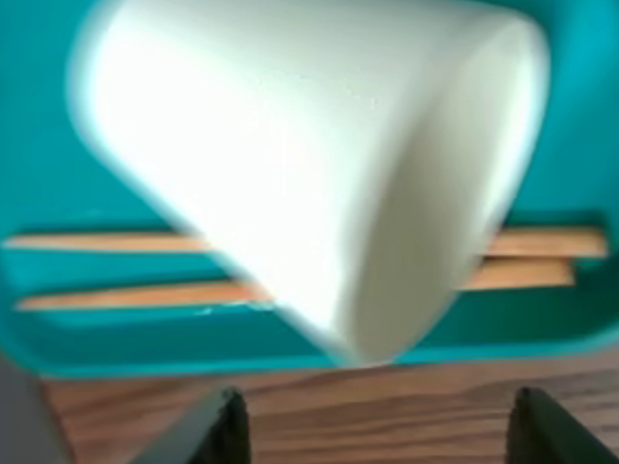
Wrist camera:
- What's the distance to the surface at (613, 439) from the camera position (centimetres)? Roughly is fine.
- about 19 centimetres
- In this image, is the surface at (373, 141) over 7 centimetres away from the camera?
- yep
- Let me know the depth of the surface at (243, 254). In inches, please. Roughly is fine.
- about 5 inches
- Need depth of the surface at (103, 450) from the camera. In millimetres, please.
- about 346 millimetres
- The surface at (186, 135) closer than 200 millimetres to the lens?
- yep
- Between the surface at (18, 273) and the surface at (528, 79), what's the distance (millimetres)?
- about 249 millimetres
